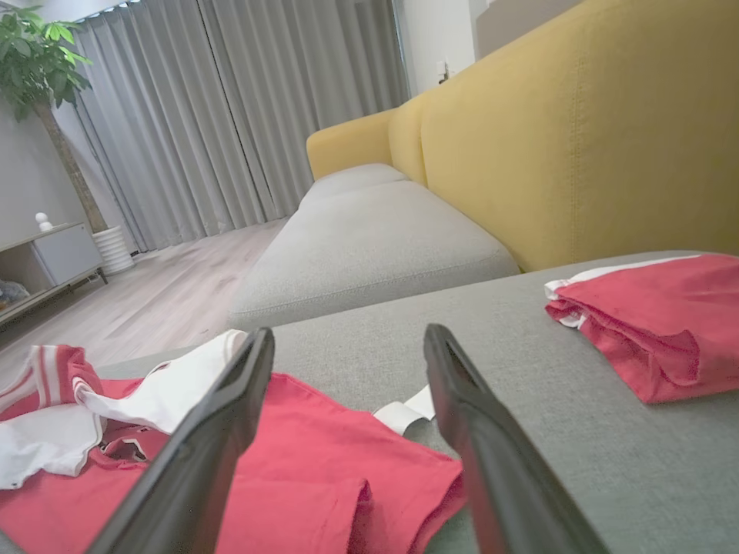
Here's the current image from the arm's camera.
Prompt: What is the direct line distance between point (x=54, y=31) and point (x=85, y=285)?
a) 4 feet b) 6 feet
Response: b)

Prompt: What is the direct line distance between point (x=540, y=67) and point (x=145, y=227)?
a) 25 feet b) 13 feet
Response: b)

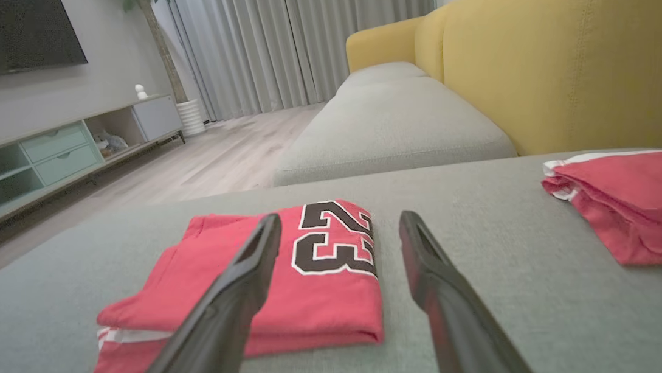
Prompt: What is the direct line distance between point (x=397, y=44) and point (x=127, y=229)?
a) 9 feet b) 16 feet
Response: a)

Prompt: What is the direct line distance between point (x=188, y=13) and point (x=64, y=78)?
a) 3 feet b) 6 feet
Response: b)

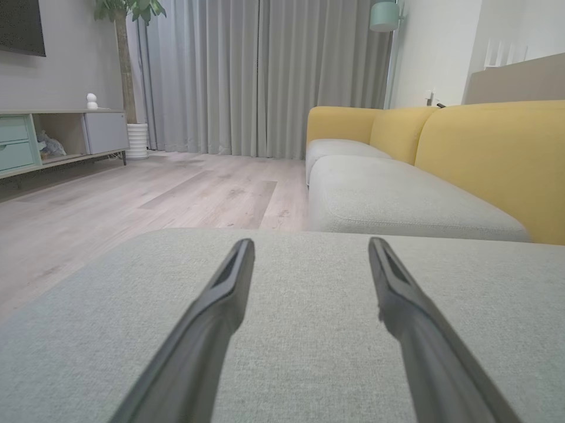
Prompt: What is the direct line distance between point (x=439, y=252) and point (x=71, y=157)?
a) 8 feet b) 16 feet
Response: a)

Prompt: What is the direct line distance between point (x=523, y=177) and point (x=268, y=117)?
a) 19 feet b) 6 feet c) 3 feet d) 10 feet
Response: d)

